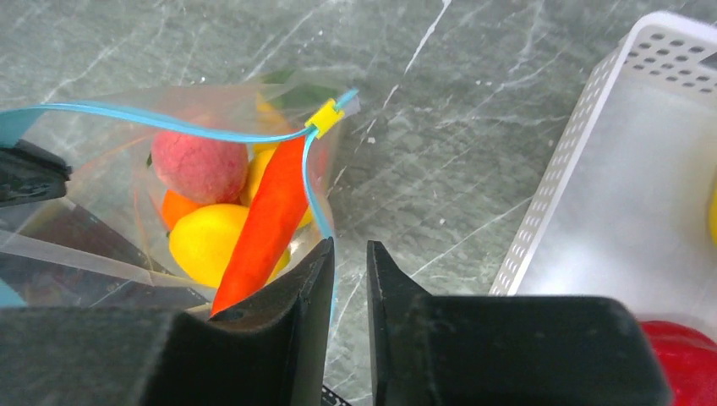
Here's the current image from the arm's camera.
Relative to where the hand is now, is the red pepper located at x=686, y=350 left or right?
right

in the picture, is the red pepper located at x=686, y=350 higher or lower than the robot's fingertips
lower

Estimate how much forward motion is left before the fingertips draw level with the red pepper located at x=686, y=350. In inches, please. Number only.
0.7

